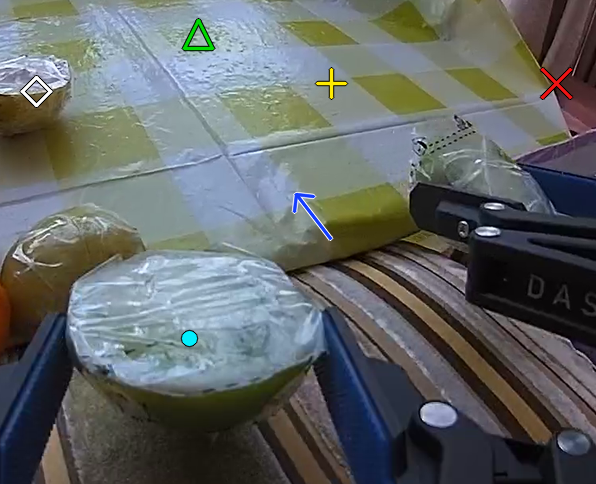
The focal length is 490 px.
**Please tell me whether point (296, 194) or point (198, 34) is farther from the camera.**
point (198, 34)

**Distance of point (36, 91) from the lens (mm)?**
around 213 millimetres

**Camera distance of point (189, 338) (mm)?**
around 105 millimetres

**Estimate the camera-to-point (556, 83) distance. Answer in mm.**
around 1188 millimetres

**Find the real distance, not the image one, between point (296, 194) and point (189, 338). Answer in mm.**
around 152 millimetres

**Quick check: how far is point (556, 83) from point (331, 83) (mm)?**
around 1141 millimetres

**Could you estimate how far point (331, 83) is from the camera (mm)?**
around 348 millimetres

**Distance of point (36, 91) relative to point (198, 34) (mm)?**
around 188 millimetres

